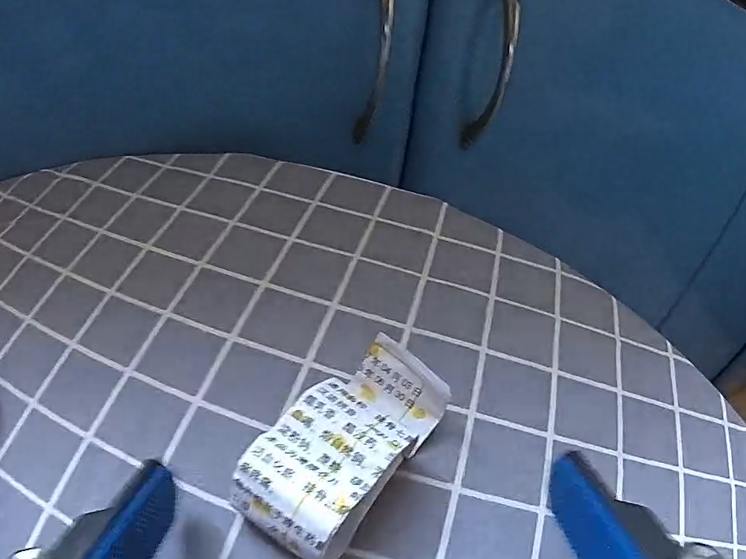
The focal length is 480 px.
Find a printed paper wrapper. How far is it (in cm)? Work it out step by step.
Location: (339, 459)
Endpoints: (289, 407), (388, 480)
Size in pixels = √((388 - 289)² + (480 - 407)²) = 123 px
Real size ≈ 3.1 cm
Depth = focal length · real size / size in pixels = 480 · 3.1 / 123 = 12.1 cm
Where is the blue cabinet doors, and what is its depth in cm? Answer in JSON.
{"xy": [245, 49], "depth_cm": 20.0}
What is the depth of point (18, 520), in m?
0.107
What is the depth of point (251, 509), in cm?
11.2
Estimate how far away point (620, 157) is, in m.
0.298
